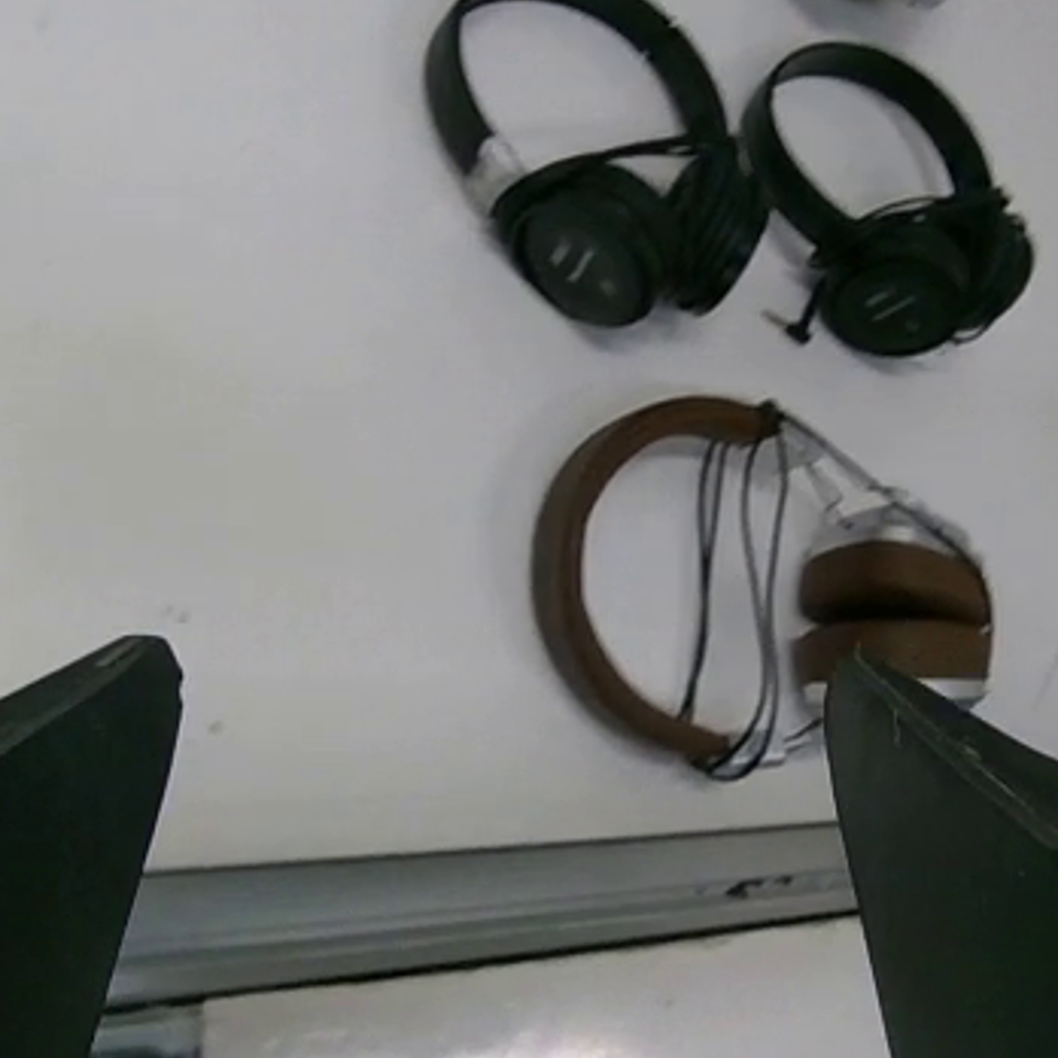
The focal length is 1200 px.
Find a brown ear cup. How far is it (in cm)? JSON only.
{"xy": [864, 579], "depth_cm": 51.8}
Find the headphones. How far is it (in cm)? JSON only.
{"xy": [588, 229], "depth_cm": 46.7}
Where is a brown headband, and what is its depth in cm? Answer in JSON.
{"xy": [722, 421], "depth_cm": 51.0}
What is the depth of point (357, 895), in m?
0.42
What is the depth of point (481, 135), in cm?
47.6
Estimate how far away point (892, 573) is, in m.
0.51
